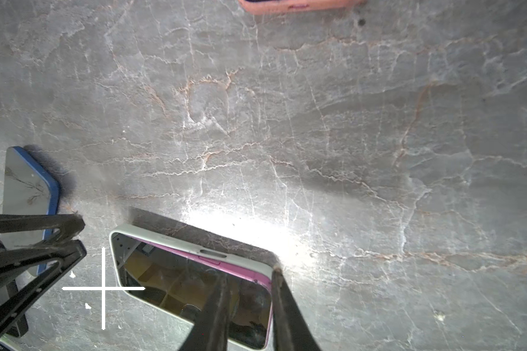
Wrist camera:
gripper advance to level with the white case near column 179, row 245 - 56 mm
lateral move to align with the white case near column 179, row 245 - Left 53 mm
